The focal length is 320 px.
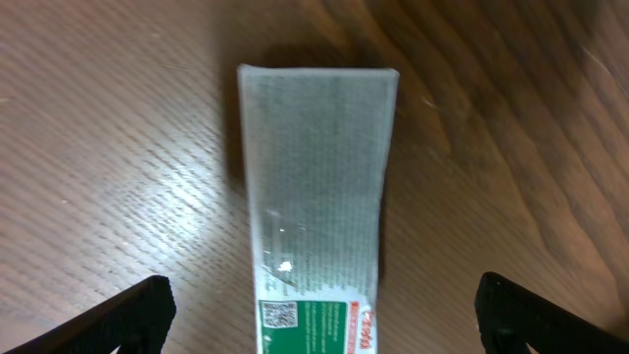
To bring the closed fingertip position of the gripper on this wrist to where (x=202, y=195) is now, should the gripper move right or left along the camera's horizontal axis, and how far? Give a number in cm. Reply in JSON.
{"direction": "left", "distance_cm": 4.8}

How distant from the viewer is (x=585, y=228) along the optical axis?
0.160 m

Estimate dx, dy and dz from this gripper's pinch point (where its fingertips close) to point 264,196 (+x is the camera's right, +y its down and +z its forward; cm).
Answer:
(-1.6, -2.8, 1.0)

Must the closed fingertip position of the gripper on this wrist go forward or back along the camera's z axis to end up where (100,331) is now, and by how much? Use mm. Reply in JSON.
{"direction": "back", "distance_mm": 25}

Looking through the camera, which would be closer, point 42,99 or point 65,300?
point 42,99

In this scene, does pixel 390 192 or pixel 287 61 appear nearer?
pixel 287 61

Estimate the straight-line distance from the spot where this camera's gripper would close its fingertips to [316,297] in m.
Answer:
0.028

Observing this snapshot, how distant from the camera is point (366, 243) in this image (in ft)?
0.368

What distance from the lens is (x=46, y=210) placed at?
13.4 cm

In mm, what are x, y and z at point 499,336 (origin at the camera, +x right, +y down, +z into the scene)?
(45, 39, 78)

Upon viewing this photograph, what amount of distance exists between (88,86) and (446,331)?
0.206 metres

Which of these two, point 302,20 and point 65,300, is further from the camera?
point 65,300

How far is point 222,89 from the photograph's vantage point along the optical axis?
12.4cm

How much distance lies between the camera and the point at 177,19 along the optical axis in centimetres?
11.5

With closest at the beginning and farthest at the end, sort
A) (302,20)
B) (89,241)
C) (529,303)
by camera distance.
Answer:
(529,303) → (302,20) → (89,241)

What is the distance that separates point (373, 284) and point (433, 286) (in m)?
0.061

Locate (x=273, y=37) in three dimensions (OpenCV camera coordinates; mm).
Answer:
(-16, -53, 120)

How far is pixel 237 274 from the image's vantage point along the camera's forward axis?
0.497 ft

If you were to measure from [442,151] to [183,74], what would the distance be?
11.1 centimetres

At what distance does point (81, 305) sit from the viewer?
15.0 cm

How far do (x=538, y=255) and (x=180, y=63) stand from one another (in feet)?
0.624

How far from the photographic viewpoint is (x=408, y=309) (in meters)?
0.167

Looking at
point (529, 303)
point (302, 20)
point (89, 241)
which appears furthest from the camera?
point (89, 241)

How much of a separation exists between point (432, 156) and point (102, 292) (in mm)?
164

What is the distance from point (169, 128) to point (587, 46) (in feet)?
0.571

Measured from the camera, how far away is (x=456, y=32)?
12.5cm

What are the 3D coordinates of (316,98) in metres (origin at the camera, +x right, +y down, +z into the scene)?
(0.000, -0.024, 0.097)
